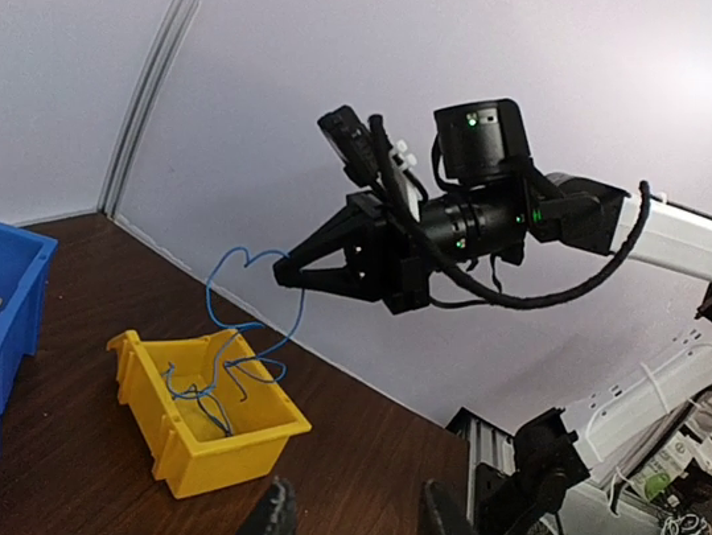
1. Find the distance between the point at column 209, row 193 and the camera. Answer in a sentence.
The distance between the lens and the point at column 209, row 193 is 683 millimeters.
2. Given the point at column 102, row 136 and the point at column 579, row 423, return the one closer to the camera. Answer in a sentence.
Measured from the camera, the closer of the point at column 102, row 136 and the point at column 579, row 423 is the point at column 579, row 423.
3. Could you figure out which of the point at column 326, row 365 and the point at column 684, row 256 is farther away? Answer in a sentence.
Of the point at column 326, row 365 and the point at column 684, row 256, the one farther from the camera is the point at column 326, row 365.
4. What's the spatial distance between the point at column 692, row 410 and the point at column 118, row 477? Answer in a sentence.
A string stretched from the point at column 692, row 410 to the point at column 118, row 477 would measure 771 millimeters.
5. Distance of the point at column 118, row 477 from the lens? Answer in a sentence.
Relative to the camera, the point at column 118, row 477 sits at a depth of 298 millimeters.
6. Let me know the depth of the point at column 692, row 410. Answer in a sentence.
From the viewpoint of this photo, the point at column 692, row 410 is 543 millimeters away.
